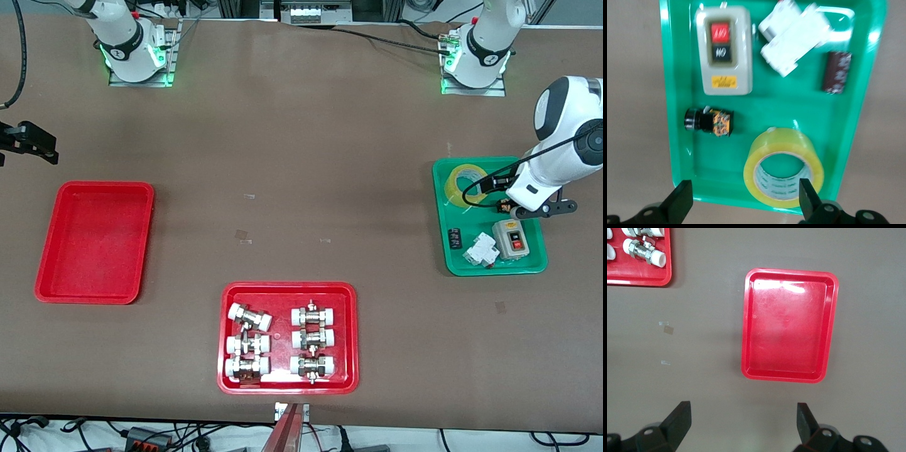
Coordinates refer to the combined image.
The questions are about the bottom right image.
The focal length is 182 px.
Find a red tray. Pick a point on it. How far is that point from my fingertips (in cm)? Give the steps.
Where the fingertips would meet: pixel (745, 406), depth ≈ 16.4 cm
Red tray: pixel (787, 326), depth ≈ 55.9 cm
Ahead = object depth - fingertip depth = 55.9 - 16.4 = 39.5 cm
Right of the fingertips ≈ 10.2 cm
Down from the fingertips ≈ -10.5 cm
Straight-line distance = √(ahead² + right² + down²) = √(39.5² + 10.2² + (-10.5)²) = 42.1 cm
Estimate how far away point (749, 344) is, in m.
0.569
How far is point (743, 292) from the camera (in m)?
0.545
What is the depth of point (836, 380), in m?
0.591
